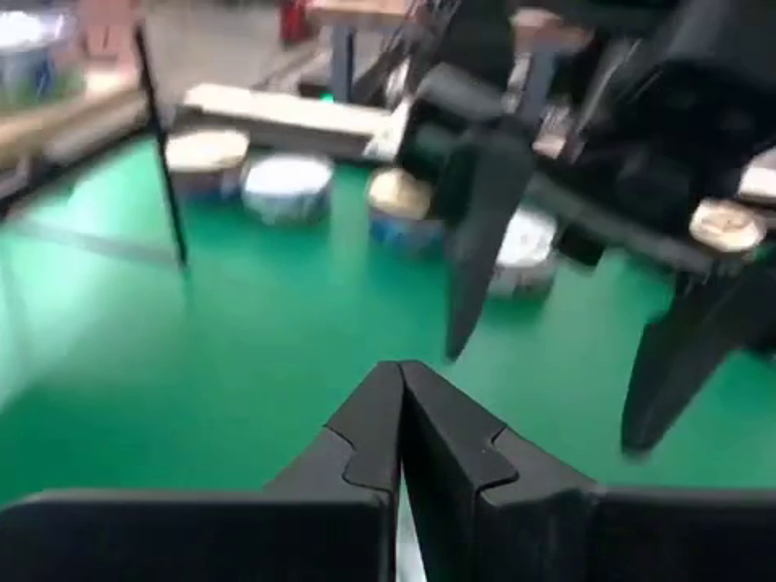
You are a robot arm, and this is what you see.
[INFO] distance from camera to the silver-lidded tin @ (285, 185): 46.2 cm
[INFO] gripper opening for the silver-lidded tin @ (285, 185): 7.7 cm
